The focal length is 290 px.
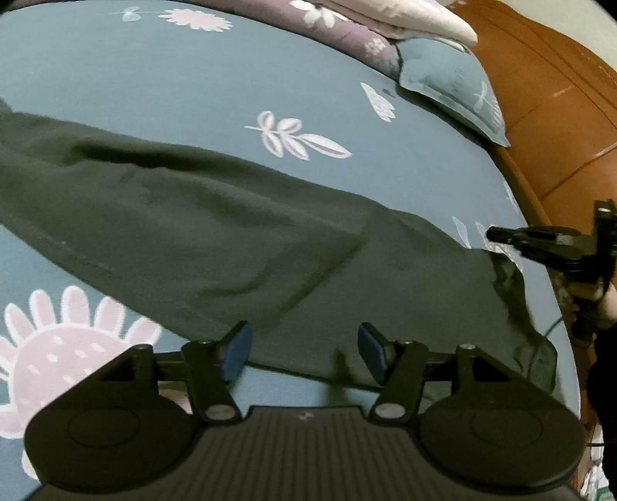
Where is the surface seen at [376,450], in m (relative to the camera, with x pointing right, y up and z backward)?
(0.014, -0.038, -0.047)

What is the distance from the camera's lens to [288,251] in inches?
8.31

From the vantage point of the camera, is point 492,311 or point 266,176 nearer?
point 266,176

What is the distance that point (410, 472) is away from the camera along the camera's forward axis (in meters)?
0.040

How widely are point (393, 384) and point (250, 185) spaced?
0.195 metres

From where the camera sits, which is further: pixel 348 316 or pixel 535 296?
pixel 535 296

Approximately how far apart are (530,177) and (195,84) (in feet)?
2.891

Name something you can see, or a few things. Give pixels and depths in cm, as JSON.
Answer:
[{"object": "teal flowered bedsheet", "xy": [193, 77], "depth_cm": 28.0}]

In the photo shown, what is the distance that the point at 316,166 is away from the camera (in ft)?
0.954

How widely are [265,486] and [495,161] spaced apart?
3.304 feet

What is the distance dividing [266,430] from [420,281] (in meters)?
0.245

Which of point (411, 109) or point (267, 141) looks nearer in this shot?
point (267, 141)

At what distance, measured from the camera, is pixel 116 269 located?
153mm

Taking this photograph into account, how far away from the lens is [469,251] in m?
0.333

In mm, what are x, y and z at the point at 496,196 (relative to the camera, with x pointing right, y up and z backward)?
(461, 154, -574)

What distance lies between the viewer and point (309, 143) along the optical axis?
306mm

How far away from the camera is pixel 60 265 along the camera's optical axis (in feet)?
0.445

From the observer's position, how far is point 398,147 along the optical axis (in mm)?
414
